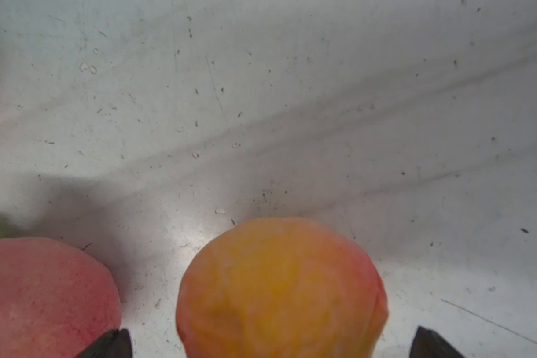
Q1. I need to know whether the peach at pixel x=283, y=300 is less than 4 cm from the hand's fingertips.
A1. Yes.

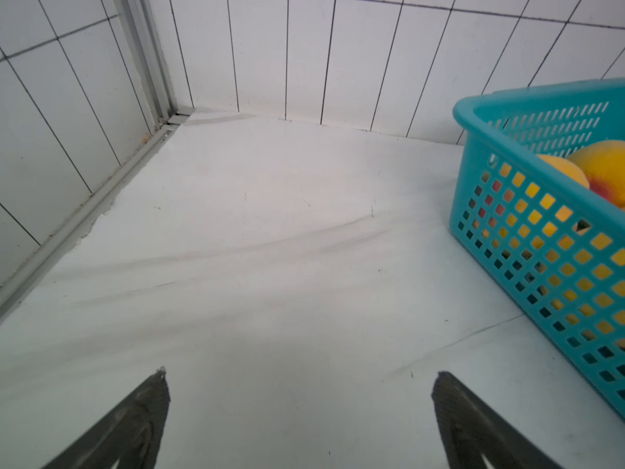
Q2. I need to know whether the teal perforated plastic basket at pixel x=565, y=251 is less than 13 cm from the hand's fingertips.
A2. No.

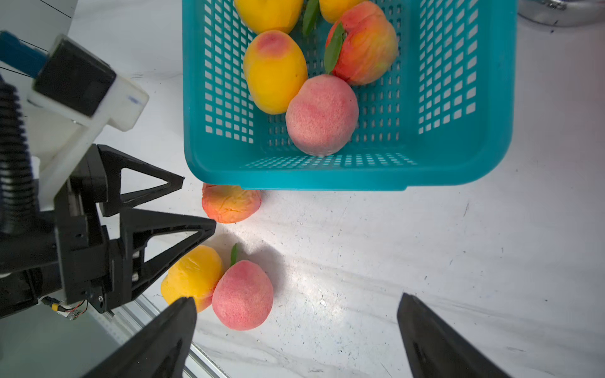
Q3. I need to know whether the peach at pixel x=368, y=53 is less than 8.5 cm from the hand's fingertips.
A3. No.

